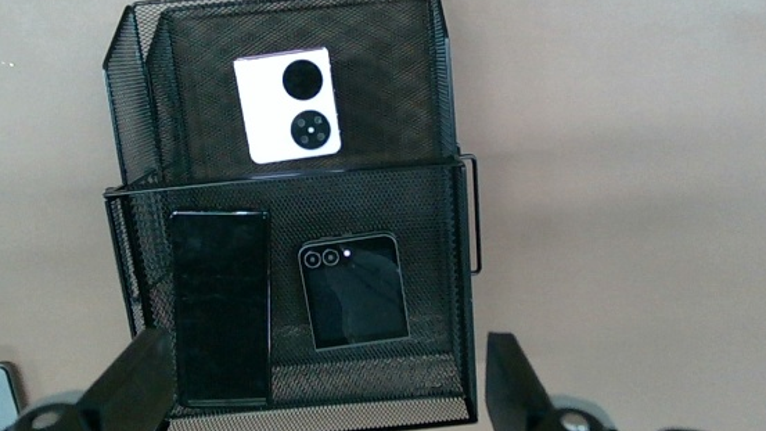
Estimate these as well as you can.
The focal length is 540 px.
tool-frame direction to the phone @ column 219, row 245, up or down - down
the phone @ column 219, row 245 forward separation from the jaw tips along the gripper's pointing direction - 221 mm
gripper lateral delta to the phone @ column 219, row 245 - 95 mm to the left
